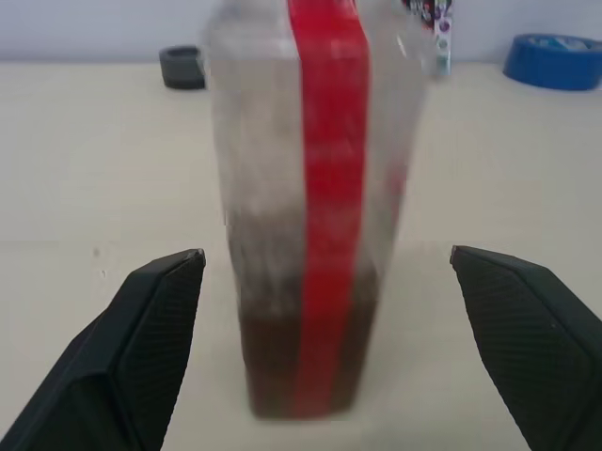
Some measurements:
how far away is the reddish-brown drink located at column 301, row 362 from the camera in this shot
11.6 cm.

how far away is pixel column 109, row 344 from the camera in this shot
6.0 cm.

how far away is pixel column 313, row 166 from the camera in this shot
8.5 cm.

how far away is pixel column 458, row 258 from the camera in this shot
9.8 cm.

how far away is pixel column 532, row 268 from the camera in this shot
7.7 cm.

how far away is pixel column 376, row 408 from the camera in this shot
13.2 cm.

